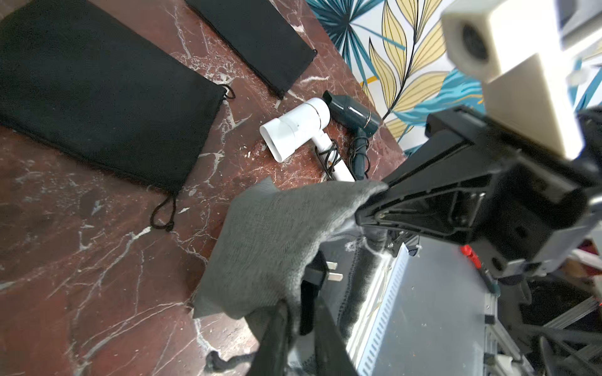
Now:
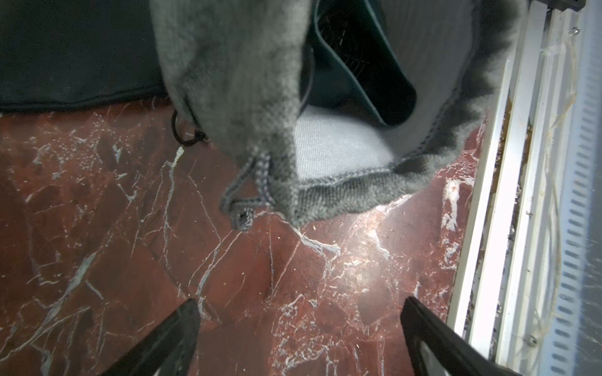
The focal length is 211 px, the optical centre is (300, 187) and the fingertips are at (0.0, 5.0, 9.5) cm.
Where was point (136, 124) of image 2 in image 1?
[126, 194]
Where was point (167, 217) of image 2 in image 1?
[103, 277]
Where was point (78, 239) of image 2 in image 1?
[5, 262]
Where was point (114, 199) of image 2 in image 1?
[67, 242]
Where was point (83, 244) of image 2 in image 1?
[6, 269]
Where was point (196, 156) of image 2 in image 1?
[157, 239]
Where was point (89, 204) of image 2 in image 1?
[40, 236]
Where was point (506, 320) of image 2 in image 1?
out of view
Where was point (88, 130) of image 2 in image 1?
[85, 179]
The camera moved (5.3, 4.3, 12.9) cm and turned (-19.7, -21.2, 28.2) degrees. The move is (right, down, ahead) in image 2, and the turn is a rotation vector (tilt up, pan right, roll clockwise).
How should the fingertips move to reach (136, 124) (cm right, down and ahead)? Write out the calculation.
In image 1: (126, 194)
Lens distortion: small
Corrected for the turn = (126, 194) rotated by (19.7, 21.2, -28.2) degrees = (232, 178)
Disparity in x = 232 - 136 = 96 px
Pixels from centre = 232 - 300 = -68 px
Depth = (focal length * move right - pixels from centre * move ahead) / disparity = (211 * 5.3 - (-68) * 12.9) / 96 = (1118.3 - (-877.2)) / 96 = 1995.5 / 96 = 20.8 cm
Right of the camera ≈ -16.2 cm
Down from the camera ≈ -5.8 cm
From the fingertips = (right, down, depth) - fingertips = (-16.2, -5.8, 20.8) - (0.0, 5.0, 9.5) = (-16.2, -10.8, 11.3) cm
Between the fingers? no
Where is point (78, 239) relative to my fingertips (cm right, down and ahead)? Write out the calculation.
In image 1: (5, 262)
Lens distortion: small
Corrected for the turn = (5, 262) rotated by (19.7, 21.2, -28.2) degrees = (204, 247)
Disparity in x = 204 - 78 = 126 px
Pixels from centre = 204 - 300 = -96 px
Depth = (focal length * move right - pixels from centre * move ahead) / disparity = (211 * 5.3 - (-96) * 12.9) / 126 = (1118.3 - (-1238.4)) / 126 = 2356.7 / 126 = 18.7 cm
Right of the camera ≈ -19.7 cm
Down from the camera ≈ 4.4 cm
From the fingertips = (right, down, depth) - fingertips = (-19.7, 4.4, 18.7) - (0.0, 5.0, 9.5) = (-19.7, -0.6, 9.2) cm
Between the fingers? no
